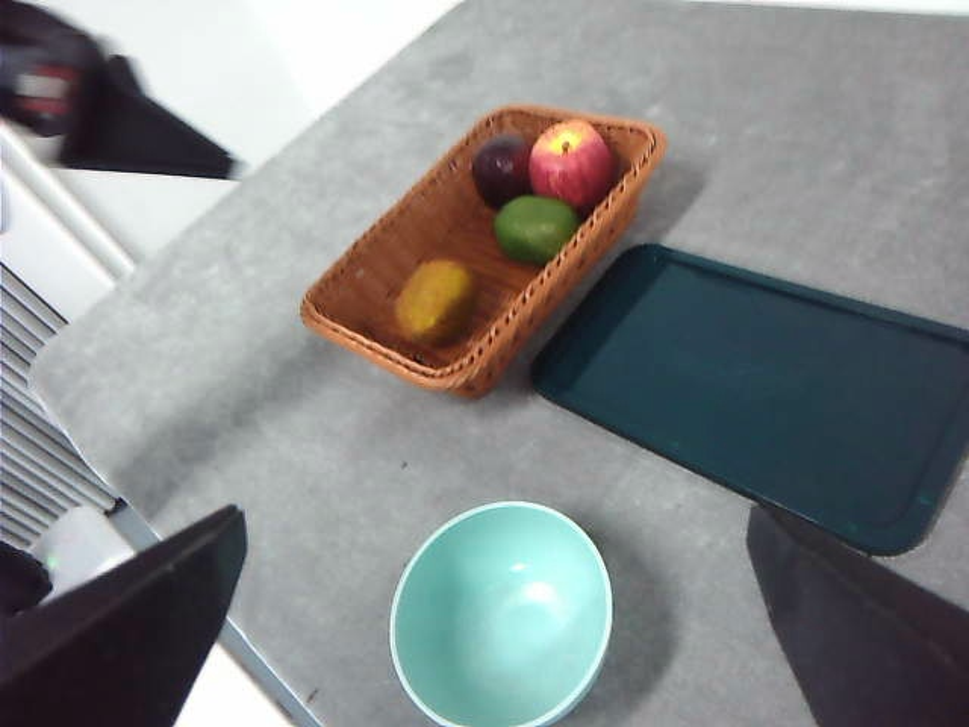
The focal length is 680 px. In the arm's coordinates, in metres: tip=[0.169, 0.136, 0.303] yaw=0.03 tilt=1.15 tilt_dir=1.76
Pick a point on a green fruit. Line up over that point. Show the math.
Green fruit: pixel (533, 226)
Spot straight below the gripper: below the picture
Offset right in the picture ≈ -0.040 m
Offset up in the picture ≈ 0.378 m
Picture right, in the arm's axes = (cos(yaw), sin(yaw)) = (cos(0.03), sin(0.03)) = (1.000, 0.030)
Picture up, in the arm's axes = (-sin(yaw), cos(yaw)) = (-0.030, 1.000)
Move = offset right × picture right + offset up × picture up = -0.040 × (1.000, 0.030) + 0.378 × (-0.030, 1.000) = (-0.051, 0.377) m
Target = tip + move = (0.169, 0.136) + (-0.051, 0.377) = (0.118, 0.513) m
Distance to move = √((-0.051)² + 0.377²) = 0.380 m
Lined up to begin with (within 0.02 m)? 0.380 ≥ 0.02, so no
